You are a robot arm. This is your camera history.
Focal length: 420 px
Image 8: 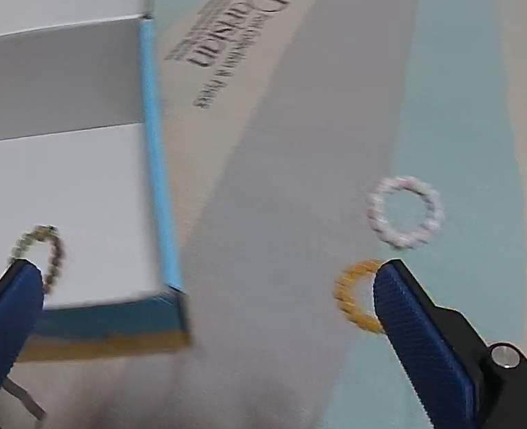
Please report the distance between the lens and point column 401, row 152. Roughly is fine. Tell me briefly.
404 mm from the camera.
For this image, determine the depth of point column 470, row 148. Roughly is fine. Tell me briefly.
About 417 mm.
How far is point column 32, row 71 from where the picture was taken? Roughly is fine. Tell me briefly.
Estimated at 313 mm.
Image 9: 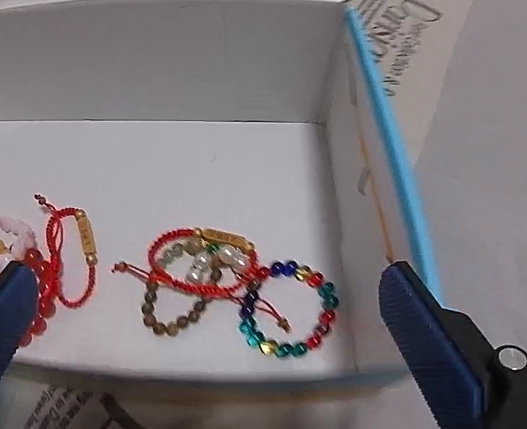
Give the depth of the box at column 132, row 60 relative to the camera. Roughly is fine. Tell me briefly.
Somewhere near 293 mm.
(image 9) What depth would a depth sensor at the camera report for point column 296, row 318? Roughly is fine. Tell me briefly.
269 mm.
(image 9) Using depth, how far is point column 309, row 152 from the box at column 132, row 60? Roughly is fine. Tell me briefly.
Best guess: 157 mm.
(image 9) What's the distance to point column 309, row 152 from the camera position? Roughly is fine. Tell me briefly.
Looks like 339 mm.
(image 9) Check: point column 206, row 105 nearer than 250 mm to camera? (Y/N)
N
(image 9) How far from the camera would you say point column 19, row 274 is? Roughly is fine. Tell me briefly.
92 mm, roughly.
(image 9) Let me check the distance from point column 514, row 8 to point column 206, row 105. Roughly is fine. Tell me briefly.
Approximately 527 mm.
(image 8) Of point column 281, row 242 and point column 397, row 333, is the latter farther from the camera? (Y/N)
N
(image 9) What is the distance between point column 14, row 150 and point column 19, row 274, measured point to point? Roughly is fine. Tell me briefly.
That's roughly 286 mm.
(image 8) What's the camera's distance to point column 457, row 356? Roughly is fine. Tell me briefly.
About 78 mm from the camera.
